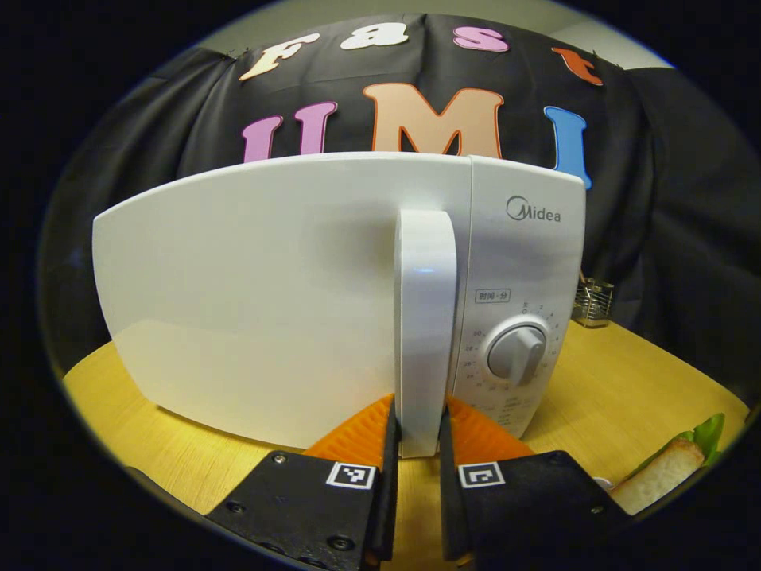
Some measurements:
From the viewpoint of this photo, the upright door handle at (425,316) is three inches away.
The nearer to the camera, of the white microwave at (265,293) and the holder at (595,301), is the white microwave.
